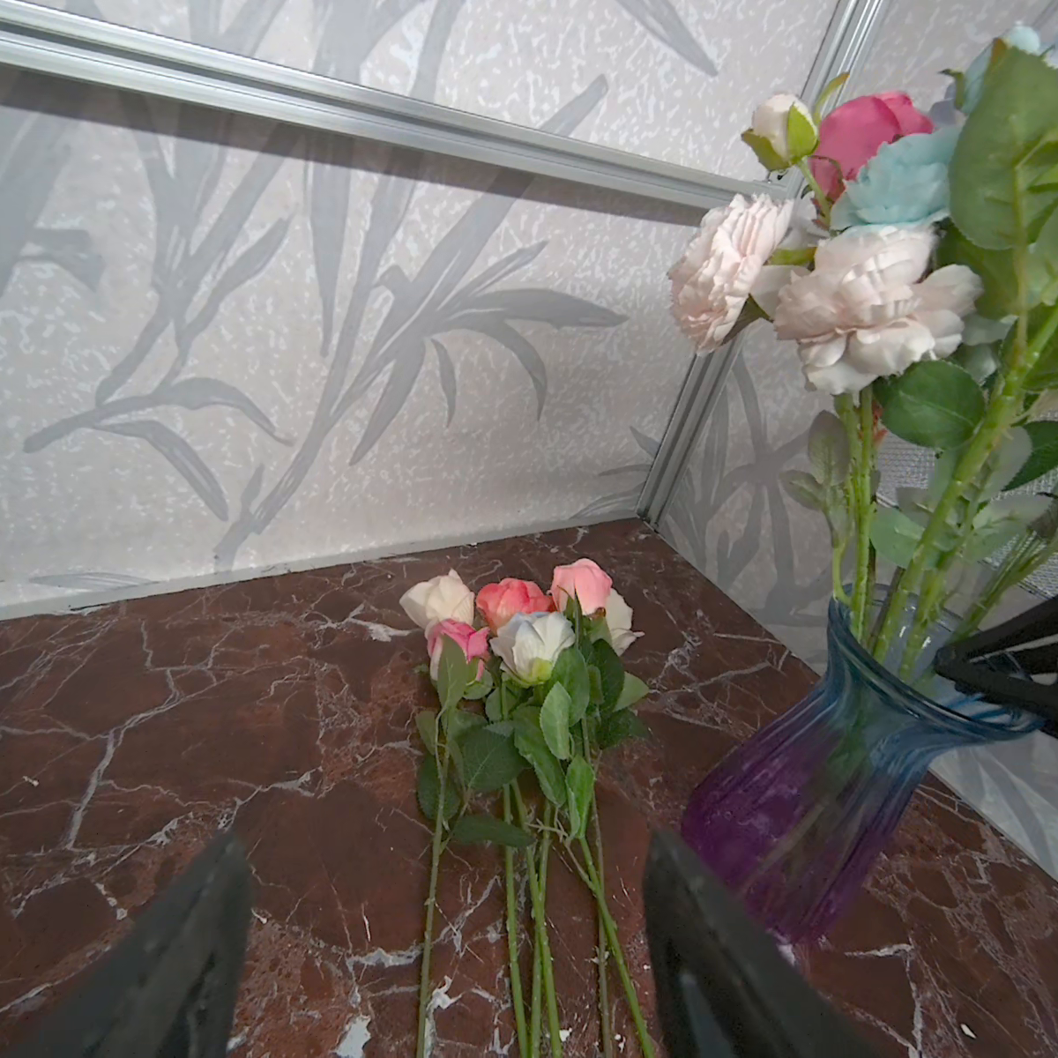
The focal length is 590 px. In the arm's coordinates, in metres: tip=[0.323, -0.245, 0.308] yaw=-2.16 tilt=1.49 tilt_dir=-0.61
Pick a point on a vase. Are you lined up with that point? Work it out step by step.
Vase: at (792, 817)
Going straight down, the gripper lands: below the image
Gap right in the image ≈ 0.255 m
Gap up in the image ≈ 0.162 m
Image right, in the arm's axes = (cos(yaw), sin(yaw)) = (cos(-2.16), sin(-2.16)) = (-0.556, -0.831)
Image up, in the arm's axes = (-sin(yaw), cos(yaw)) = (0.831, -0.556)
Move = gap right · image right + gap up · image up = 0.255 · (-0.556, -0.831) + 0.162 · (0.831, -0.556) = (-0.007, -0.302) m
New position = tip + move = (0.323, -0.245) + (-0.007, -0.302) = (0.316, -0.547) m
Length of the move = √((-0.007)² + (-0.302)²) = 0.302 m
Lined up (within 0.02 m)? 0.302 ≥ 0.02, so no
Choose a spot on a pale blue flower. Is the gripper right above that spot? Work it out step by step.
Pale blue flower: at (897, 192)
Going straight down, the gripper lands: below the image
Gap right in the image ≈ 0.178 m
Gap up in the image ≈ 0.228 m
Image right, in the arm's axes = (cos(yaw), sin(yaw)) = (cos(-2.16), sin(-2.16)) = (-0.556, -0.831)
Image up, in the arm's axes = (-sin(yaw), cos(yaw)) = (0.831, -0.556)
Move = gap right · image right + gap up · image up = 0.178 · (-0.556, -0.831) + 0.228 · (0.831, -0.556) = (0.090, -0.275) m
New position = tip + move = (0.323, -0.245) + (0.090, -0.275) = (0.413, -0.520) m
Length of the move = √(0.090² + (-0.275)²) = 0.289 m
Lined up (within 0.02 m)? 0.289 ≥ 0.02, so no
